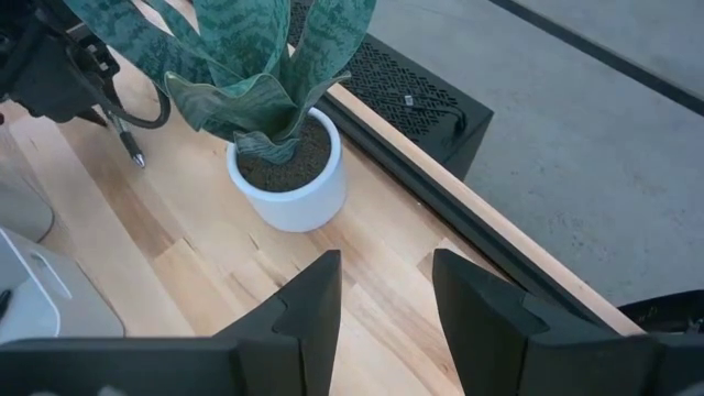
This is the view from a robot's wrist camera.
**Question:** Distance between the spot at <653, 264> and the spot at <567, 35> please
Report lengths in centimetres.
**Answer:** 107.8 cm

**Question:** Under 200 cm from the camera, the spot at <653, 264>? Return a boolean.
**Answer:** true

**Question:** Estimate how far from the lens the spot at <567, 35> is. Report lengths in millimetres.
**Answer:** 1631 mm

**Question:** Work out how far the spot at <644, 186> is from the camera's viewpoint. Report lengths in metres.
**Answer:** 1.280 m

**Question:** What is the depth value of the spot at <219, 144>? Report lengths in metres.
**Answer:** 0.394 m

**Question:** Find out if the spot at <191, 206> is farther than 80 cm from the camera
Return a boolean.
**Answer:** false

